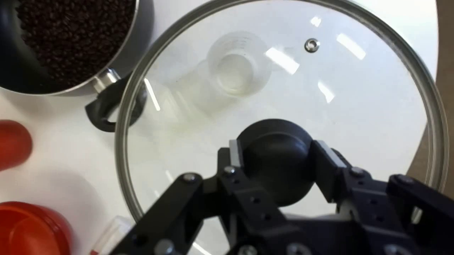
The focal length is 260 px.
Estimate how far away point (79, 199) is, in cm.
43.4
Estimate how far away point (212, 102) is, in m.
0.401
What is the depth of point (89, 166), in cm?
42.9
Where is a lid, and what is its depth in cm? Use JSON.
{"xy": [317, 79], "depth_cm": 38.9}
